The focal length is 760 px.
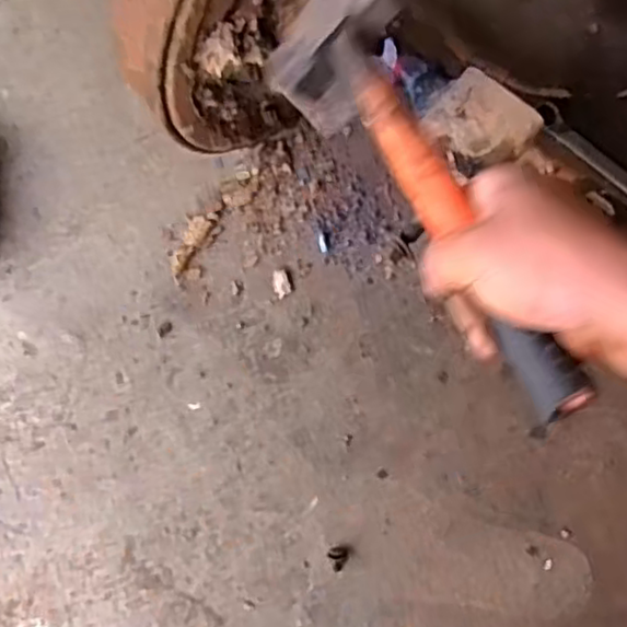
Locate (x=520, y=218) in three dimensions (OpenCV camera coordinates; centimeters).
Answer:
(9.4, -4.3, 34.4)

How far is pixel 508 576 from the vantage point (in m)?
0.705

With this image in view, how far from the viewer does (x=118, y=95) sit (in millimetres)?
859

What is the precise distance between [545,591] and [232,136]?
0.522 m

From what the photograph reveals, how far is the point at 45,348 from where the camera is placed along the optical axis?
79.3 cm

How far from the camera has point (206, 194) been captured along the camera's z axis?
32.40 inches

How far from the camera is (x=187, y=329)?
789 millimetres

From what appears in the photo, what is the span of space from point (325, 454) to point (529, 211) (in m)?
0.452

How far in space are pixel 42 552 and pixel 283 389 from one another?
0.276m

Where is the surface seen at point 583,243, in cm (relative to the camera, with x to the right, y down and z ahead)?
(11.9, -3.1, 33.1)

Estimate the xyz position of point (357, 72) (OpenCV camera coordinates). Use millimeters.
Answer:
(27, -151, 477)

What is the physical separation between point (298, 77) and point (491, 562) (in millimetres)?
473

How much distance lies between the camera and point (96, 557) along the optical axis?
0.735 m

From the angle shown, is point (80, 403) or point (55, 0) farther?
point (55, 0)

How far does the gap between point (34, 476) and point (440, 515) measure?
396 mm

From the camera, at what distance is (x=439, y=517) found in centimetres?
72.4

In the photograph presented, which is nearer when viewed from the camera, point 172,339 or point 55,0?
point 172,339

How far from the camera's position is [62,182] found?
0.838 metres

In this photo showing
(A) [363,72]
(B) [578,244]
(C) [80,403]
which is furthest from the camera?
(C) [80,403]

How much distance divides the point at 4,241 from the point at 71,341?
0.441 ft

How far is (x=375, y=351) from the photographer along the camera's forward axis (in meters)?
0.770

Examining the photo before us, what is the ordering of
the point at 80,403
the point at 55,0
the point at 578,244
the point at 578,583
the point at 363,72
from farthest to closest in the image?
the point at 55,0, the point at 80,403, the point at 578,583, the point at 363,72, the point at 578,244

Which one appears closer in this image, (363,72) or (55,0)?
(363,72)
